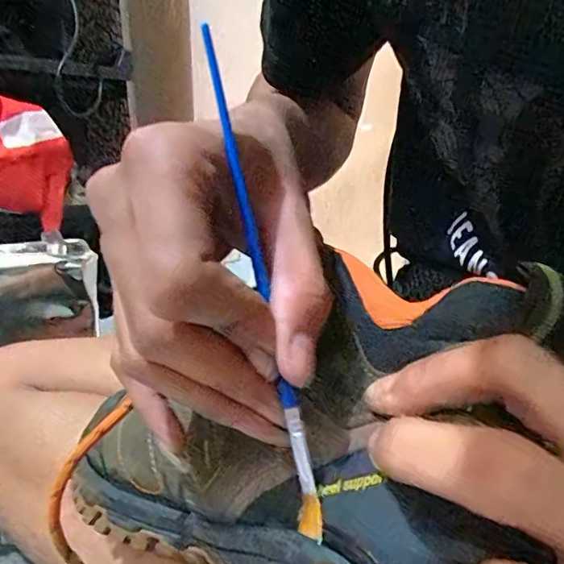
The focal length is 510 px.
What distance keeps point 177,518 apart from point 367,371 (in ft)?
0.37

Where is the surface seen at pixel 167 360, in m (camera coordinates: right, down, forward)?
(-0.035, 0.024, 0.153)

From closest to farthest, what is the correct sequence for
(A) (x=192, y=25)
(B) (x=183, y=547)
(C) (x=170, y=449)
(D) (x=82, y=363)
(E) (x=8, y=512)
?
(C) (x=170, y=449) → (B) (x=183, y=547) → (E) (x=8, y=512) → (D) (x=82, y=363) → (A) (x=192, y=25)

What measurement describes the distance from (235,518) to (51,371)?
0.28 meters

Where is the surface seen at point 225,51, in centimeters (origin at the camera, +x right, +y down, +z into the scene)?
(-12.6, -51.2, 112.1)

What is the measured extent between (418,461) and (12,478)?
326mm

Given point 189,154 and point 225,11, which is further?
point 225,11

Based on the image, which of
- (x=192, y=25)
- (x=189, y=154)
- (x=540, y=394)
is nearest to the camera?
(x=540, y=394)

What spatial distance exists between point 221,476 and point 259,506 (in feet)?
0.08

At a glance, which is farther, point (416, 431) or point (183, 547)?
point (183, 547)

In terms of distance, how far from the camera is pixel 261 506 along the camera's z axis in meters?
0.17

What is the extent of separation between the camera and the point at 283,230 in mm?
174

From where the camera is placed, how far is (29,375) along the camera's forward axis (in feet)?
1.36

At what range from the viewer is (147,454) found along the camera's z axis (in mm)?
230

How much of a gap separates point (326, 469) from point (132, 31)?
95.7 cm

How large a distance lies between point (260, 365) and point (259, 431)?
0.03m

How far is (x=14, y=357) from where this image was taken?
0.44m

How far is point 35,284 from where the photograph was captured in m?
0.64

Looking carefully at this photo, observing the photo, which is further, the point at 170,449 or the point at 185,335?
the point at 170,449

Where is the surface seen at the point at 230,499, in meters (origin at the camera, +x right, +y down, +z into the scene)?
(-0.019, 0.082, 0.189)

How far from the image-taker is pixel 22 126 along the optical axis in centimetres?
75.9

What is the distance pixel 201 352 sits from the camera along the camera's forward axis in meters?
0.15

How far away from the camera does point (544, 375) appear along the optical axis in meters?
0.13
